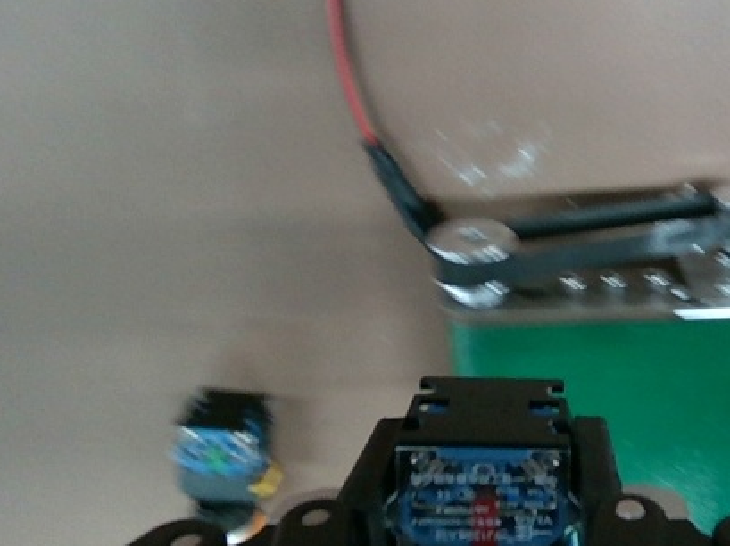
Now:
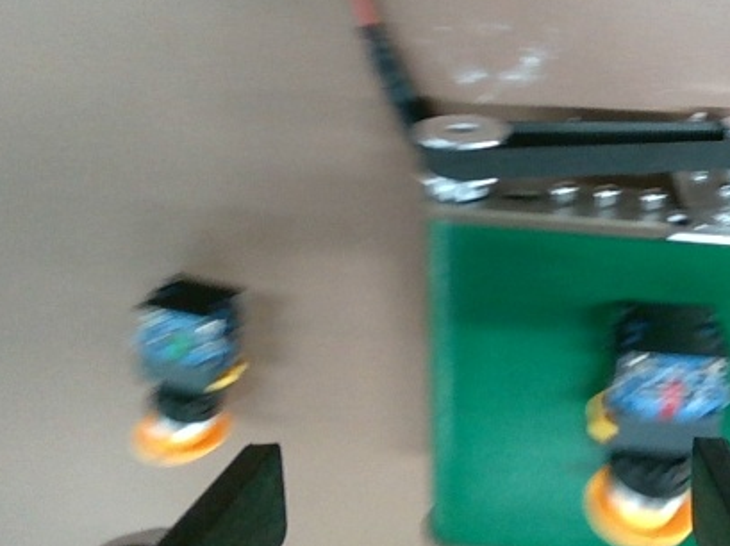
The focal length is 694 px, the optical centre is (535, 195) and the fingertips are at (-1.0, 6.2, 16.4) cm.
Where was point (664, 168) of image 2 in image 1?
[662, 249]
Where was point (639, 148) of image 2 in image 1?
[637, 233]
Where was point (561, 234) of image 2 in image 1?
[577, 326]
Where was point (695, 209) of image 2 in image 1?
[698, 283]
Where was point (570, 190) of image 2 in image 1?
[578, 278]
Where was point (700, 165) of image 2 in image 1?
[695, 241]
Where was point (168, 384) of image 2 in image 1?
[208, 498]
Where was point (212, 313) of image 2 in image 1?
[245, 427]
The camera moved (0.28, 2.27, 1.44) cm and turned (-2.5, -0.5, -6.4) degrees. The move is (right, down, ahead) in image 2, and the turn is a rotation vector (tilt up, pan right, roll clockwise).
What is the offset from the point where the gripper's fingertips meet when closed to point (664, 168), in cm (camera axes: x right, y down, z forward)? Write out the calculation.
Match in image 1: (662, 249)
Lens distortion: small
With the camera's turn undone = (662, 249) rotated by (2.5, 0.5, 6.4) degrees = (663, 233)
Parallax in y = 233 - 168 = 65 px
Pixels from centre = 233 - 195 = 38 px
Depth = (focal length × move down - pixels from centre × move ahead) / parallax = (694 × 2.27 - 38 × 1.44) / 65 = (1575.38 - 54.72) / 65 = 1520.66 / 65 = 23.4 cm
Right of the camera = (x - centre x) × depth / focal length = (664 - 535) × 23.4 / 694 = 4.3 cm
Down from the camera = (y - centre y) × depth / focal length = (168 - 195) × 23.4 / 694 = -0.9 cm
Offset = (right, down, depth) - fingertips = (4.3, -0.9, 23.4) - (-1.0, 6.2, 16.4) = (5.3, -7.1, 7.0) cm
Is that point where the fingertips would close? no
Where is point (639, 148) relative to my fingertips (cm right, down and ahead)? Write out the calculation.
Match in image 1: (637, 233)
Lens distortion: small
With the camera's turn undone = (637, 233) rotated by (2.5, 0.5, 6.4) degrees = (640, 214)
Parallax in y = 214 - 148 = 66 px
Pixels from centre = 214 - 195 = 19 px
Depth = (focal length × move down - pixels from centre × move ahead) / parallax = (694 × 2.27 - 19 × 1.44) / 66 = (1575.38 - 27.36) / 66 = 1548.02 / 66 = 23.5 cm
Right of the camera = (x - centre x) × depth / focal length = (639 - 535) × 23.5 / 694 = 3.5 cm
Down from the camera = (y - centre y) × depth / focal length = (148 - 195) × 23.5 / 694 = -1.6 cm
Offset = (right, down, depth) - fingertips = (3.5, -1.6, 23.5) - (-1.0, 6.2, 16.4) = (4.5, -7.8, 7.1) cm
Is that point where the fingertips would close? no
